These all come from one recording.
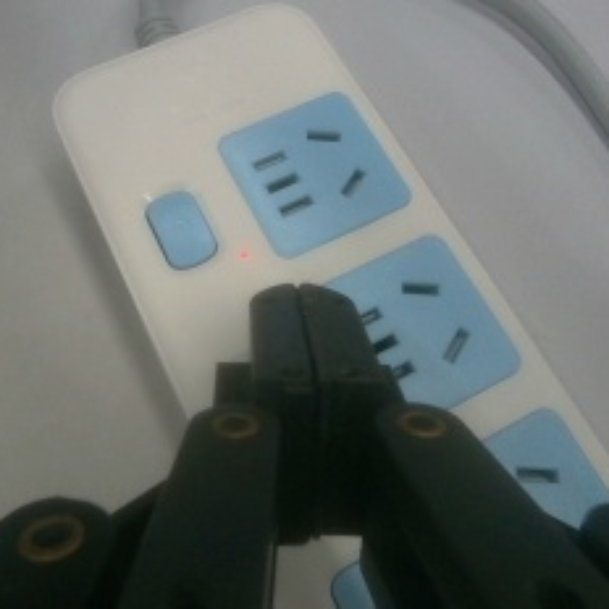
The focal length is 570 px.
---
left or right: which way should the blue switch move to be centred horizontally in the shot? Right
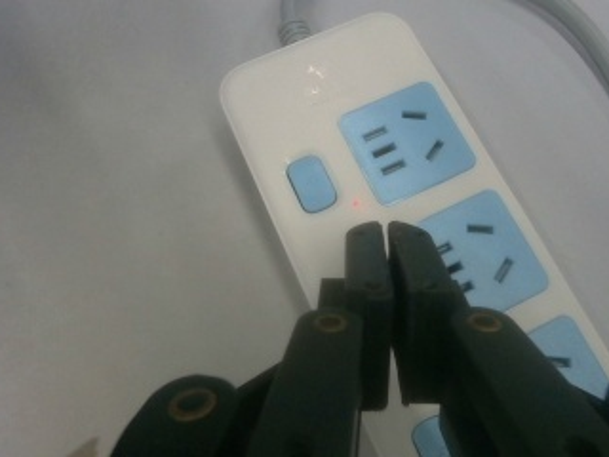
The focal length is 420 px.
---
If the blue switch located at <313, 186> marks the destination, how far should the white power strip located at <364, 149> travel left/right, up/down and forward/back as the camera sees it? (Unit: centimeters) 1.6 cm to the left / 1.2 cm down / 0.3 cm back
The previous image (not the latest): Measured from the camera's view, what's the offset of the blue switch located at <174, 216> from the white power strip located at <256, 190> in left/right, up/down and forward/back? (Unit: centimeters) 1.8 cm to the left / 0.6 cm down / 0.2 cm back
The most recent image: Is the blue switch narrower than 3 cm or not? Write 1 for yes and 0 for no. 1
